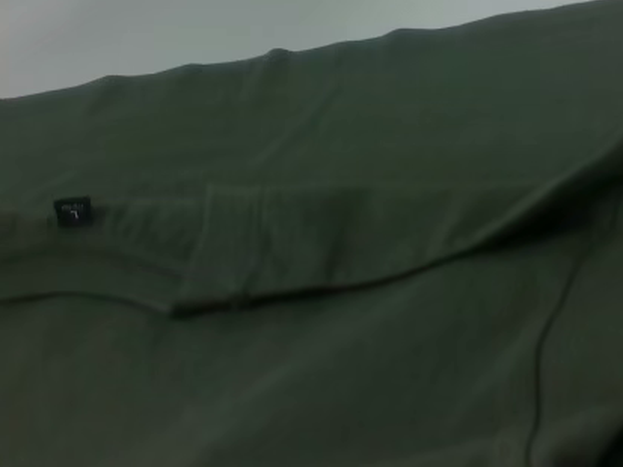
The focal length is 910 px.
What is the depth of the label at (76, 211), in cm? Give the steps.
True span ≈ 1.7 cm
Endpoints: (54, 214), (93, 209)
Span in pixels = √((93 − 54)² + (214 − 209)²) = 39 px
Depth = focal length × true span ÷ span in pixels = 910 × 1.7 ÷ 39 = 39.7 cm
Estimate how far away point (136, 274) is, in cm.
39.3
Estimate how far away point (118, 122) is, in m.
0.585
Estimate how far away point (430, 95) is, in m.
0.474
